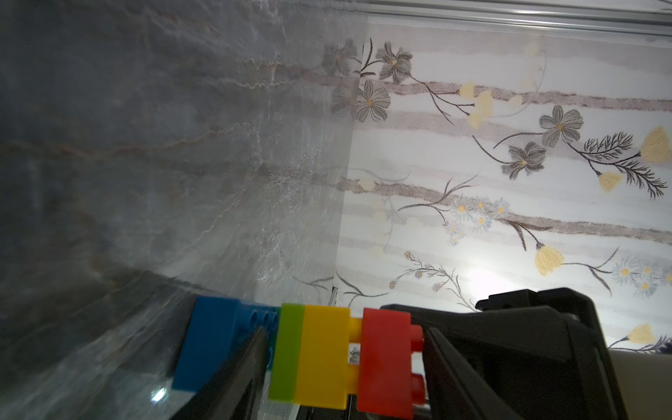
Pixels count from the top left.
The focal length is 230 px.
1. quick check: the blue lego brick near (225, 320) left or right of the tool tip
Left.
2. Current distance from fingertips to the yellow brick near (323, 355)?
Approximately 9 mm.
